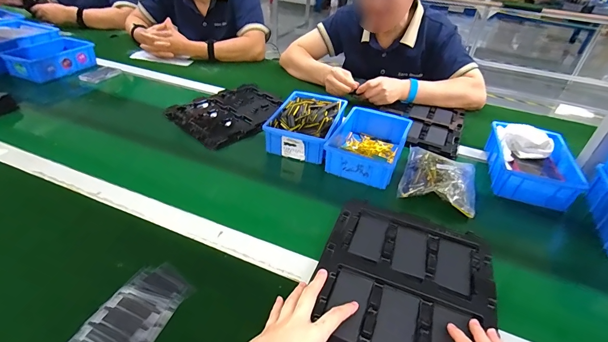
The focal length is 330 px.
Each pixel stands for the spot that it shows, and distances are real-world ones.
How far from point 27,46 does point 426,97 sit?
1172 millimetres

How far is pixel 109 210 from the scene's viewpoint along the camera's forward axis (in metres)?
0.519

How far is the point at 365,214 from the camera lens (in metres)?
0.524

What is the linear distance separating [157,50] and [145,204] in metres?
0.736

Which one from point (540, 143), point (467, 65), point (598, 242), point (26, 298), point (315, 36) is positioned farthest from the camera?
point (315, 36)

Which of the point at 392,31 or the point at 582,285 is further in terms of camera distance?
the point at 392,31

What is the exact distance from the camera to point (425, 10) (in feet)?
3.157

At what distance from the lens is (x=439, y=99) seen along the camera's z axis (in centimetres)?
92.4

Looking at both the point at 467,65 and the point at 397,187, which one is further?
the point at 467,65

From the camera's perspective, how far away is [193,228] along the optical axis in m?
0.509

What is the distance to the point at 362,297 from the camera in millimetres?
401

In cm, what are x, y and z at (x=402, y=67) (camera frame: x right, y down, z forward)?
(30.1, -31.8, 99.7)

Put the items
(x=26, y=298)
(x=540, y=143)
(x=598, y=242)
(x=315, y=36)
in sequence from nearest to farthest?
1. (x=26, y=298)
2. (x=598, y=242)
3. (x=540, y=143)
4. (x=315, y=36)

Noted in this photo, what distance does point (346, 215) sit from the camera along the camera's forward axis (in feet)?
1.706

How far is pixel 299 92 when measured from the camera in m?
0.816

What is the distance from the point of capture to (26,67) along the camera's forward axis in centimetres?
88.8

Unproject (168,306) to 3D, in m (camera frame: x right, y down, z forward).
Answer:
(-0.167, 0.167, 0.402)

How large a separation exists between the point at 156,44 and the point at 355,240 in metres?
0.981

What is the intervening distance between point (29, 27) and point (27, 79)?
0.314 metres

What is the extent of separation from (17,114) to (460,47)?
3.840 ft

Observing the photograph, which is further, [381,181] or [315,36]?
[315,36]

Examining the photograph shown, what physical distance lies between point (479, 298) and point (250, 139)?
527 millimetres

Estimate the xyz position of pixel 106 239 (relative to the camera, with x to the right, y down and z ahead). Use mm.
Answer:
(-290, 100, 479)
